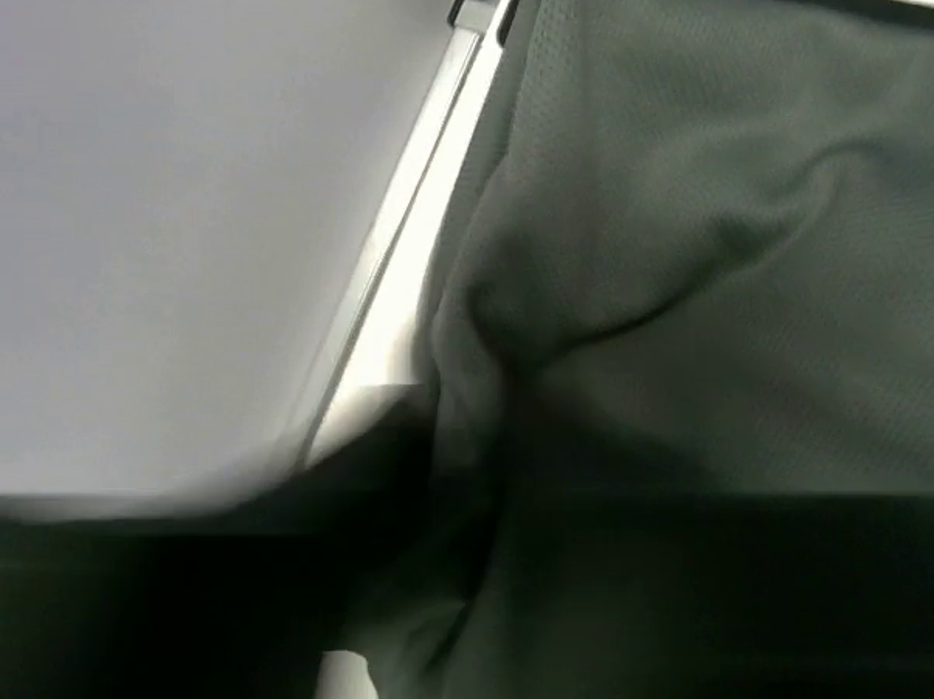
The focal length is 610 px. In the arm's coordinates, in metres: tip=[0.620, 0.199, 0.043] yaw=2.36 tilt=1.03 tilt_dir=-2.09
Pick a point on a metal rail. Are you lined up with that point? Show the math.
Metal rail: pixel (396, 219)
Spot straight below the gripper: (474, 400)
Error right in the image ≈ -0.035 m
Error up in the image ≈ 0.057 m
Image right, in the arm's axes = (cos(yaw), sin(yaw)) = (cos(2.36), sin(2.36)) = (-0.710, 0.704)
Image up, in the arm's axes = (-sin(yaw), cos(yaw)) = (-0.704, -0.710)
Move = error right · image right + error up · image up = -0.035 · (-0.710, 0.704) + 0.057 · (-0.704, -0.710) = (-0.015, -0.065) m
Goal = tip + move = (0.620, 0.199) + (-0.015, -0.065) = (0.605, 0.134) m
Length of the move = √((-0.015)² + (-0.065)²) = 0.067 m
Lined up (within 0.02 m)? 0.067 ≥ 0.02, so no
